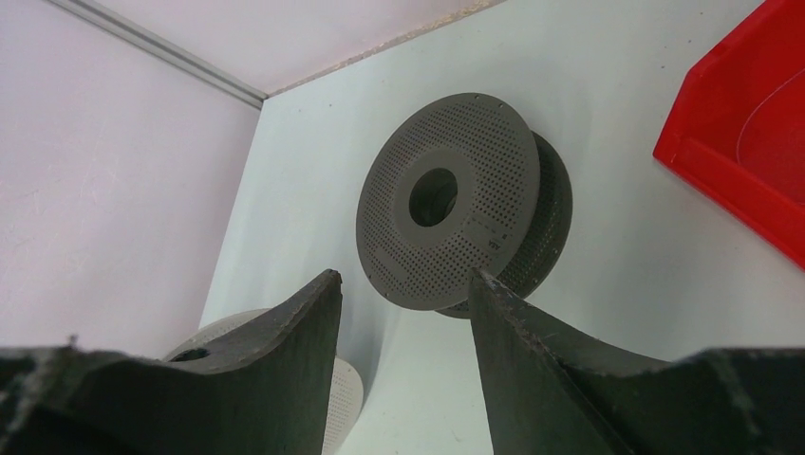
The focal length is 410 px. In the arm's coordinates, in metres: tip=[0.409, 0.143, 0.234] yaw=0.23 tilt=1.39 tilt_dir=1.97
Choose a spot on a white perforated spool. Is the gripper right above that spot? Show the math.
White perforated spool: at (345, 405)
Spot straight below the gripper: (606, 346)
Gap right in the image ≈ -0.283 m
Gap up in the image ≈ -0.034 m
Image right, in the arm's axes = (cos(yaw), sin(yaw)) = (cos(0.23), sin(0.23)) = (0.974, 0.228)
Image up, in the arm's axes = (-sin(yaw), cos(yaw)) = (-0.228, 0.974)
Move = gap right × image right + gap up × image up = -0.283 × (0.974, 0.228) + (-0.034) × (-0.228, 0.974) = (-0.268, -0.098) m
Goal = tip + move = (0.409, 0.143) + (-0.268, -0.098) = (0.141, 0.045) m
Length of the move = √((-0.268)² + (-0.098)²) = 0.285 m
Lined up (within 0.02 m)? 0.285 ≥ 0.02, so no
